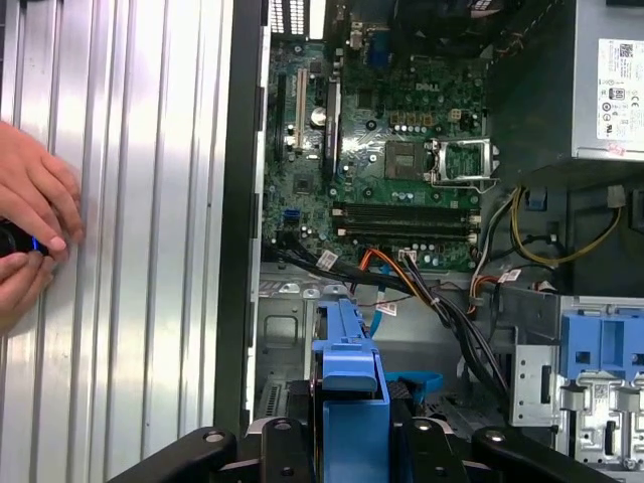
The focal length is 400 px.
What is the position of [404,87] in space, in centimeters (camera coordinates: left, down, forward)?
(-9.3, -17.6, 44.0)

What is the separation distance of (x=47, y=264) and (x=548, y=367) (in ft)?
1.569

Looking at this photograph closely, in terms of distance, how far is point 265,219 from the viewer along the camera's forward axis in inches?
16.82

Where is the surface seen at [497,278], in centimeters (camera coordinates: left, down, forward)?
(-18.3, 3.3, 41.0)

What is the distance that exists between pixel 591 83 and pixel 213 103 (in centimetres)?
36.2

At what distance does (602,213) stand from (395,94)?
245mm

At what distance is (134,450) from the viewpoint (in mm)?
440

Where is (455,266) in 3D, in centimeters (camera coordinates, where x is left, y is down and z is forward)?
(-15.0, 2.2, 44.0)

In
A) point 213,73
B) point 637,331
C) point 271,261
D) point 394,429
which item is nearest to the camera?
point 394,429

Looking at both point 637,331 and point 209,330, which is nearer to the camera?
point 637,331

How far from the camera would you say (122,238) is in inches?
17.50

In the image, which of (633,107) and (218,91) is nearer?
(633,107)

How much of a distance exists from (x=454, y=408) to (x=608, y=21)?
372 millimetres

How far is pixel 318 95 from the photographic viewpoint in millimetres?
429

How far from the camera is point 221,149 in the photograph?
1.481 ft

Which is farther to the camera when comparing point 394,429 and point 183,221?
point 183,221

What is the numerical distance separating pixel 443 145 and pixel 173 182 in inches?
11.87

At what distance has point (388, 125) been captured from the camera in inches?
17.25

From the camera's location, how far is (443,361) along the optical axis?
0.454 meters

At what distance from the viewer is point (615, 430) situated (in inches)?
11.69

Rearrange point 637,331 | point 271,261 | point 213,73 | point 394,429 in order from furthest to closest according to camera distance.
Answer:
point 213,73 → point 271,261 → point 637,331 → point 394,429

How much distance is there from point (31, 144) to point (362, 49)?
0.367m

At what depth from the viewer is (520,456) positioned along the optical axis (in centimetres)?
10.2
